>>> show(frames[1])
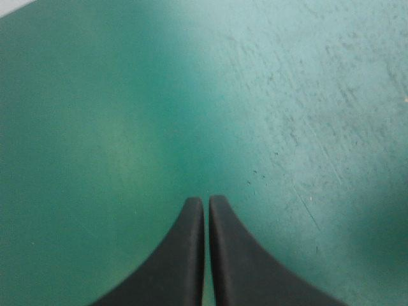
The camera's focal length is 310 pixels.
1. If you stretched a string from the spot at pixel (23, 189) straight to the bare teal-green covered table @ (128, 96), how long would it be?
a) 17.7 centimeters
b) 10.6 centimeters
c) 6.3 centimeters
a)
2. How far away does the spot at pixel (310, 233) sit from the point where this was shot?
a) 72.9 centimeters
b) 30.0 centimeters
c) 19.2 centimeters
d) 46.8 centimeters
b)
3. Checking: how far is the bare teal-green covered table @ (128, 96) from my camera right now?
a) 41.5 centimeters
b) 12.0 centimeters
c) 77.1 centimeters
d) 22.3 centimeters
a)
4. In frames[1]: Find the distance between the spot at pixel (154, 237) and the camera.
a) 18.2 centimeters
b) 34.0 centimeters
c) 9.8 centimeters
b)
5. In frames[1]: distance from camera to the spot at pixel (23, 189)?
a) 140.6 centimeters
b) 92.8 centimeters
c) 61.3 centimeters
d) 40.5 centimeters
d)
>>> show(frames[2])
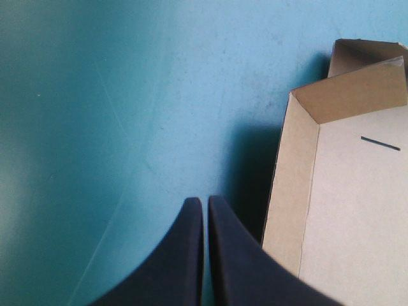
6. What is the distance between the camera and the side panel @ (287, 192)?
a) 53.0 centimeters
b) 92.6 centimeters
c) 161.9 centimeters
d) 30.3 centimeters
d)
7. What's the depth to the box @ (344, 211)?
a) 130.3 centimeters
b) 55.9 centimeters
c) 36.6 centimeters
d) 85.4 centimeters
c)
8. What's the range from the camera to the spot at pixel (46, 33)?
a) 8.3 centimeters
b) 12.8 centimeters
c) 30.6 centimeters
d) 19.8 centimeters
c)
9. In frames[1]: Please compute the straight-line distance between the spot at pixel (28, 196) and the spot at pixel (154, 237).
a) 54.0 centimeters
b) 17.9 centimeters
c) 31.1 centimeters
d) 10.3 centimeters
b)
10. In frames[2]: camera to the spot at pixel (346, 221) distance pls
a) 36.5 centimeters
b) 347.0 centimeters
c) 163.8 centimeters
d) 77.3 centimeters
a)
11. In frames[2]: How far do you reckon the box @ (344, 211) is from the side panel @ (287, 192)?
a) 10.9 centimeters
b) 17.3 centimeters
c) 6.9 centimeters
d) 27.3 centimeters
a)
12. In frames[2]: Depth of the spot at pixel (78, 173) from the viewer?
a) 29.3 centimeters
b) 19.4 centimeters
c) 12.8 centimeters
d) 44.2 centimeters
a)
